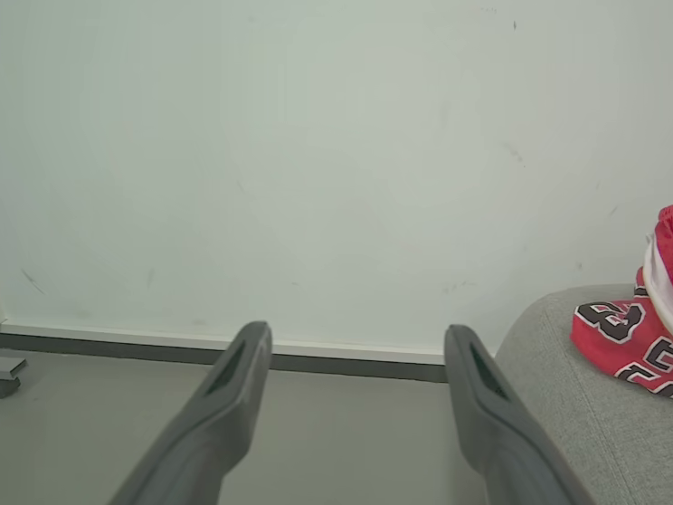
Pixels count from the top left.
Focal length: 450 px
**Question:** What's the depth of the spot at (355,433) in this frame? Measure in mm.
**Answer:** about 723 millimetres

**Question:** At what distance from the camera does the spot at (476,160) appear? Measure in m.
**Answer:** about 0.670 metres

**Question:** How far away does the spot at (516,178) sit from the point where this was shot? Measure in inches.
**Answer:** about 26.2 inches

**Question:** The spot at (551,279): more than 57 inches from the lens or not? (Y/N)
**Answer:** N

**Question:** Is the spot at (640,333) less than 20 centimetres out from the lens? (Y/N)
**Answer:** N

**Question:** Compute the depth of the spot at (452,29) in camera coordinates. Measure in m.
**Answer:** about 0.616 metres

